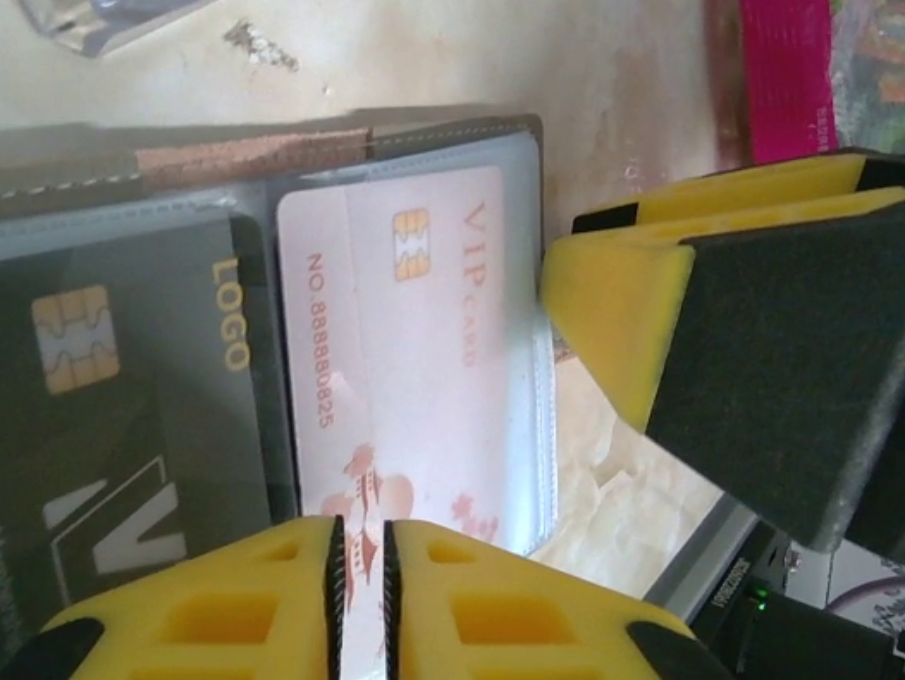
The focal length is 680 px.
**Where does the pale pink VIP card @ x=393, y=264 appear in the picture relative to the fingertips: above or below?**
above

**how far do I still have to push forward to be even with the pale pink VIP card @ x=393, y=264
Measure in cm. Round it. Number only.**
3

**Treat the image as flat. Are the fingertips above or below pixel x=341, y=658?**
above

